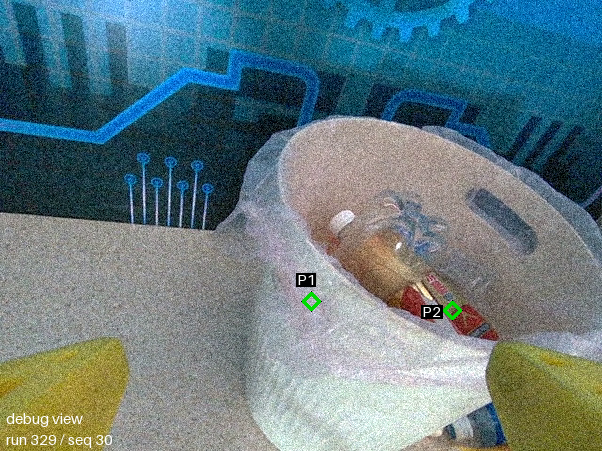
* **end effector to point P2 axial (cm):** 17.1
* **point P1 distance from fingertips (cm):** 10.6
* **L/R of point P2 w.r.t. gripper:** right
